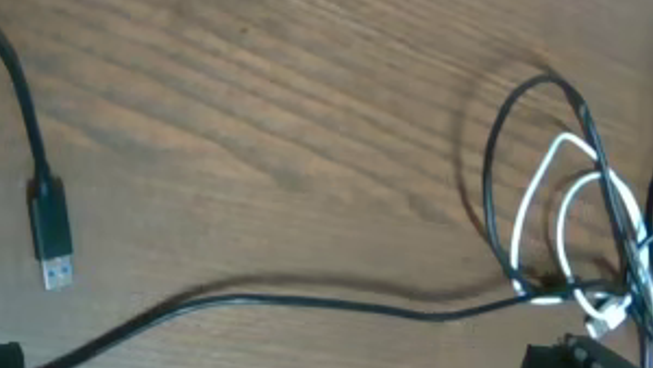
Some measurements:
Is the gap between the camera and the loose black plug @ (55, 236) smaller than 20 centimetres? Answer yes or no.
no
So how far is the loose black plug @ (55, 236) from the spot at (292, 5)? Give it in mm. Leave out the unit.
160
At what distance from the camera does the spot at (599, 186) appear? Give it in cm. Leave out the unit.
46.8
